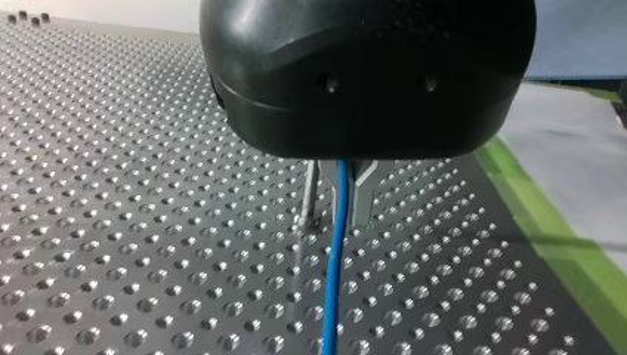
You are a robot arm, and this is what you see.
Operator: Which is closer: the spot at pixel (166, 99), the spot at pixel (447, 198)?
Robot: The spot at pixel (447, 198).
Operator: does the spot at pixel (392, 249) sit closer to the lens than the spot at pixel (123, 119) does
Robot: Yes.
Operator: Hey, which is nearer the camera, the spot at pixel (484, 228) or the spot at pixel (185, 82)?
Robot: The spot at pixel (484, 228).
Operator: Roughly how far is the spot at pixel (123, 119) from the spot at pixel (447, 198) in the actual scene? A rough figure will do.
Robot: 277 mm.
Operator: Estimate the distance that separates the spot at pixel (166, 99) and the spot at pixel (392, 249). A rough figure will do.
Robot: 277 mm.
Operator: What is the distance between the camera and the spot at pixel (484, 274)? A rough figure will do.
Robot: 270 mm.
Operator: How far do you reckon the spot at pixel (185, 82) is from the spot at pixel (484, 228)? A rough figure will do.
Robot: 342 mm.
